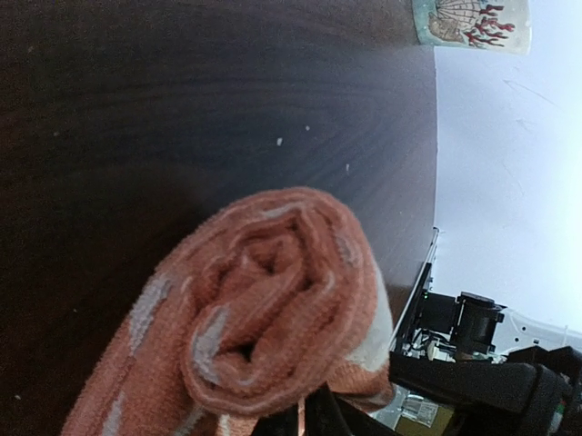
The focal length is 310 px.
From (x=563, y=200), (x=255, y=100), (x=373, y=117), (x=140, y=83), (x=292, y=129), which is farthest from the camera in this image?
(x=563, y=200)

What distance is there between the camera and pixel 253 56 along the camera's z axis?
95 millimetres

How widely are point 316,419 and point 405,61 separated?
0.308 m

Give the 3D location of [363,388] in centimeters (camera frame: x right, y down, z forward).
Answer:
(2.3, 5.6, 9.5)

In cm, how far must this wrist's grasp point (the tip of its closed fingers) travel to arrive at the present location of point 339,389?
1.4

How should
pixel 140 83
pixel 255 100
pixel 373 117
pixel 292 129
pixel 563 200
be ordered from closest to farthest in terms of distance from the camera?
pixel 140 83 < pixel 255 100 < pixel 292 129 < pixel 373 117 < pixel 563 200

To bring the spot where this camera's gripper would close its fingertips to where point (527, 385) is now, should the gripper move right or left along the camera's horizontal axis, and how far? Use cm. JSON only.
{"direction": "right", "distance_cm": 8.4}

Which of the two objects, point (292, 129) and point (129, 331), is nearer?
point (129, 331)

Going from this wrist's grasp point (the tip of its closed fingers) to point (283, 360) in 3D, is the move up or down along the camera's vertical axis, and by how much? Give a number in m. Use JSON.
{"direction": "up", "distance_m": 0.023}

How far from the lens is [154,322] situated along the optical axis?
0.214ft

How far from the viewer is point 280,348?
0.064m

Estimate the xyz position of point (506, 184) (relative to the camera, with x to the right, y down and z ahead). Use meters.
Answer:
(0.397, -0.081, 0.491)

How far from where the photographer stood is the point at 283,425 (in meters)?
0.064

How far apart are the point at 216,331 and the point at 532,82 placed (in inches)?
24.10

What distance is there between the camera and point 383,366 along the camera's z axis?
0.306 feet

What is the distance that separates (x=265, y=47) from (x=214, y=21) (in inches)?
1.01

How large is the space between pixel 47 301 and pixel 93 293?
0.012 metres

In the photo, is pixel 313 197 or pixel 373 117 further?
pixel 373 117

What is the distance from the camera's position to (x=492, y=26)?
0.240 meters

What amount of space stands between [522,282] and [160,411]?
28.01 inches

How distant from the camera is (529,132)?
1.412ft

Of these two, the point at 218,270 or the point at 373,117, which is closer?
the point at 218,270

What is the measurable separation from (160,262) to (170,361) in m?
0.028

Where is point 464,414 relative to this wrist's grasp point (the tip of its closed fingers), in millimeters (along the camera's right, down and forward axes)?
(79, 38, 21)

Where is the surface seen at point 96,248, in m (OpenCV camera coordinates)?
(-0.047, 0.005, 0.061)

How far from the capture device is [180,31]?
0.225 feet

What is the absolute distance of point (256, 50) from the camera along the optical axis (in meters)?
0.096
